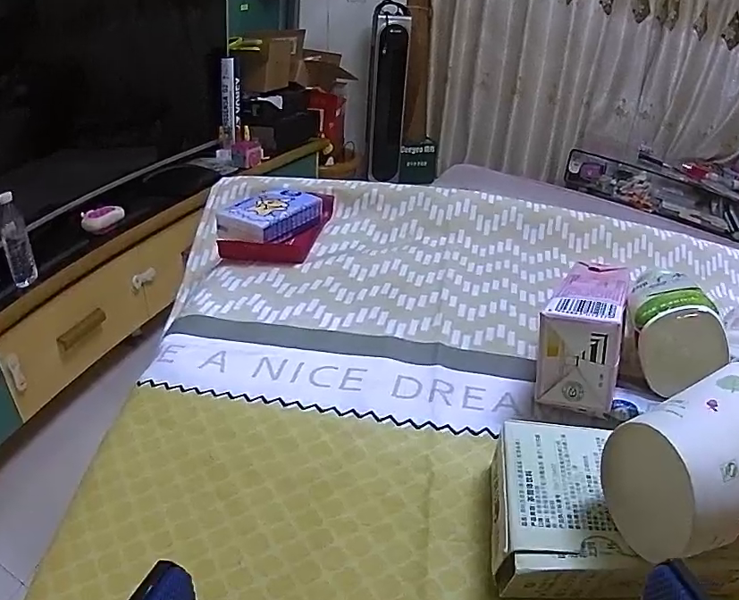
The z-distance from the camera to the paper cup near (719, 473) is 14.8 cm.
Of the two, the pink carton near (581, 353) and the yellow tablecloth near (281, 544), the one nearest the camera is the yellow tablecloth.
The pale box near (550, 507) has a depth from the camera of 19.6 cm.
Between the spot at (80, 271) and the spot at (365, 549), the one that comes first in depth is the spot at (365, 549).
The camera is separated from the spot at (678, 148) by 254.4 cm.
